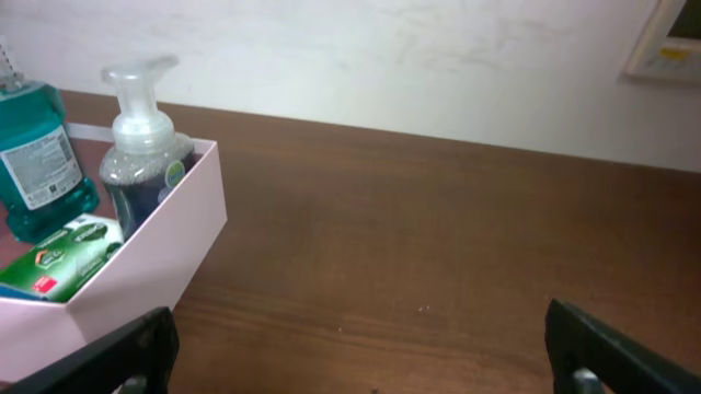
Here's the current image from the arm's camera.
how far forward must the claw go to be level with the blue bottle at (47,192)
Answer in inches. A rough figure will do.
8 inches.
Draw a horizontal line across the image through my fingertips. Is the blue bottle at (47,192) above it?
Yes.
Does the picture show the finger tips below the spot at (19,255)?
Yes.
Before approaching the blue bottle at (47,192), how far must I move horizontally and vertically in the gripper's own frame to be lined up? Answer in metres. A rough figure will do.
Left: 0.26 metres, down: 0.05 metres.
